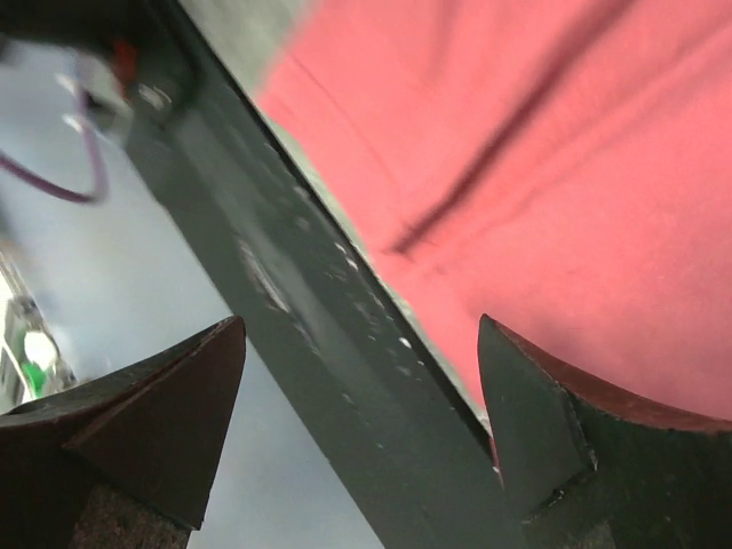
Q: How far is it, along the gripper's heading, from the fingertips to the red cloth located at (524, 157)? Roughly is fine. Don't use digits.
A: Seventy millimetres
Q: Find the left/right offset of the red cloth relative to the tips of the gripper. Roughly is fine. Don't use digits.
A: Right sixty-five millimetres
